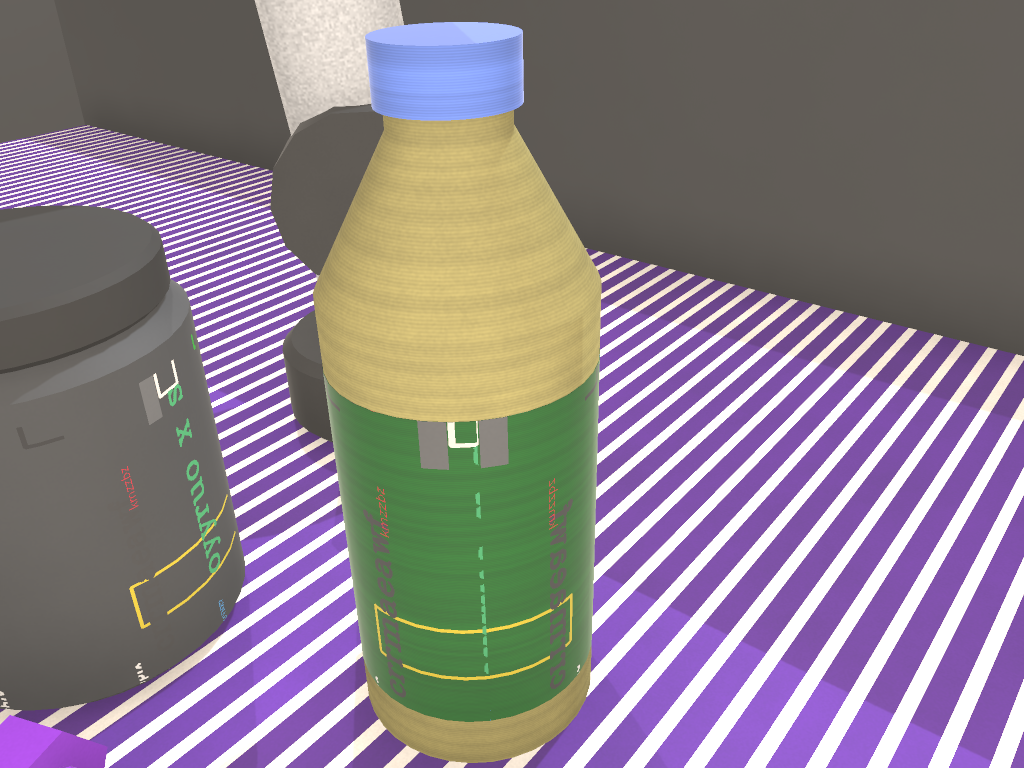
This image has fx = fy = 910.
**Question:** How far is the bottle seen at (x=463, y=405) from where the picture was taken? Roughly is fine. Write numbers in words.
**Answer:** Eighteen centimetres

**Question:** Next: point (x=330, y=21) or point (x=59, y=517), which is closer to the camera?
**Answer:** Point (x=59, y=517)

**Question:** quick q: point (x=378, y=154) under 24 centimetres from the cam?
**Answer:** Yep

**Question:** how far away is point (x=864, y=742) from the camera in this shot
Roughly is fine. Write numbers in words.
**Answer:** Twenty-three centimetres

**Question:** Depth-wise, point (x=570, y=16) or point (x=260, y=526): which comes first?
**Answer:** Point (x=260, y=526)

